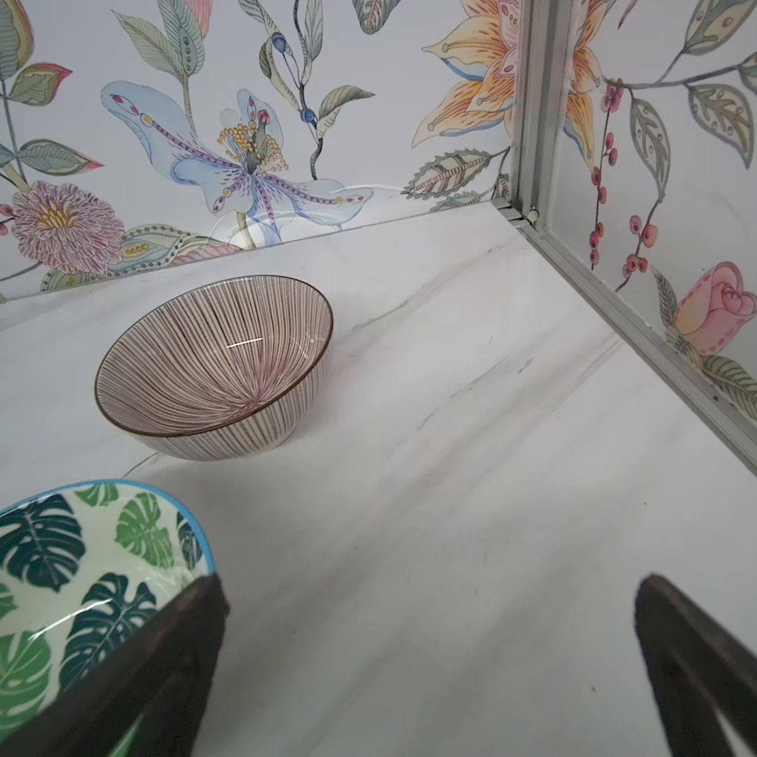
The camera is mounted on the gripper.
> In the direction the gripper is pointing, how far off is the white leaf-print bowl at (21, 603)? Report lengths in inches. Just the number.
1.8
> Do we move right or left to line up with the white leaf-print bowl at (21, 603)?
left
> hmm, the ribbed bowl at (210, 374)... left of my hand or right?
left
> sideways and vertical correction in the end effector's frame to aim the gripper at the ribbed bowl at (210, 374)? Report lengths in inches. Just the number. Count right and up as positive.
(-4.9, -1.3)
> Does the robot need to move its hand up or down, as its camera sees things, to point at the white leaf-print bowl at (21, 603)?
down
